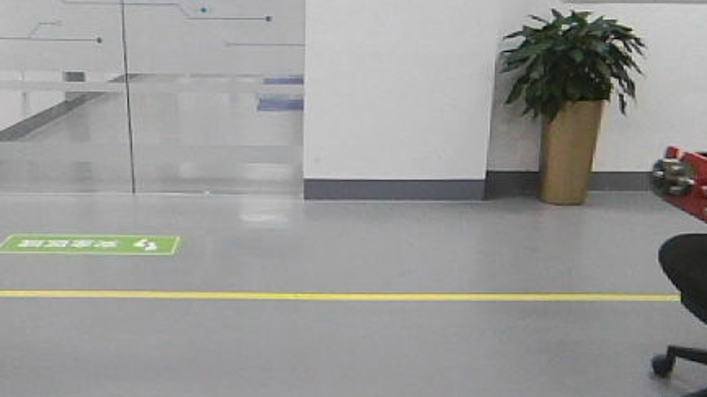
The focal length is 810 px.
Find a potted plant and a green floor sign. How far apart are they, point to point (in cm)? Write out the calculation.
Potted plant: pixel (572, 57), depth ≈ 379.8 cm
Green floor sign: pixel (20, 244), depth ≈ 339.3 cm
Gap in the image plane ≈ 260.6 cm
Depth gap = 379.8 - 339.3 = 40.5 cm
Distance = sqrt(gap in the image plane^2 + depth gap^2) = sqrt(260.6^2 + 40.5^2) = 263.7 cm
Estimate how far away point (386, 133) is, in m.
4.09
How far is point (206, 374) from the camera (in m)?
2.25
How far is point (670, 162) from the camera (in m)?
1.39
